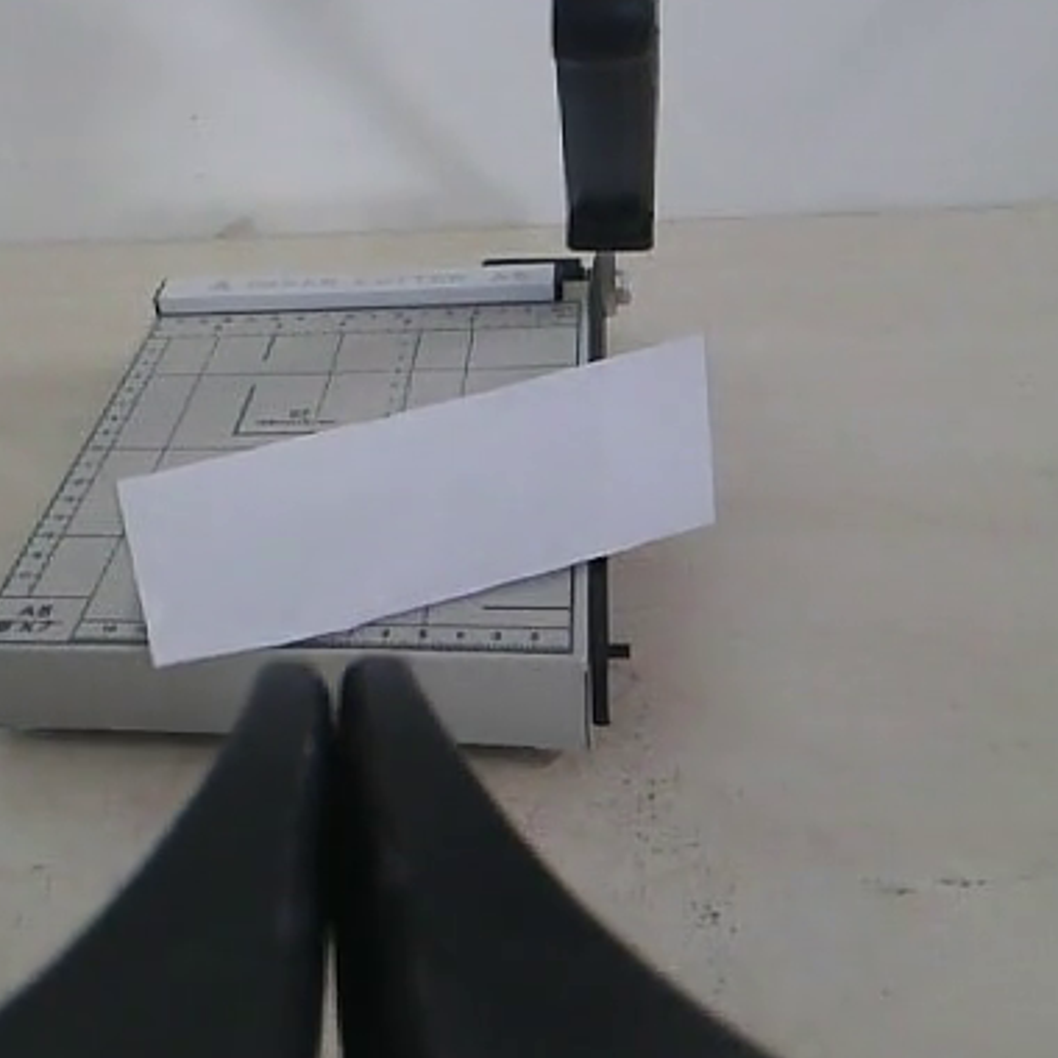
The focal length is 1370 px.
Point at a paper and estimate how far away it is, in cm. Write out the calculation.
Location: (341, 530)
Opposite edges: (138, 579), (710, 435)
Size in the image = sqrt((710 - 138)^2 + (579 - 435)^2) = 590 px
Real size: about 18.2 cm
Depth = focal length * real size / size in the image = 1370 * 18.2 / 590 = 42.3 cm
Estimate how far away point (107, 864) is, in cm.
36.6
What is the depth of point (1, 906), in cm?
35.8
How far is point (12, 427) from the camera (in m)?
0.58
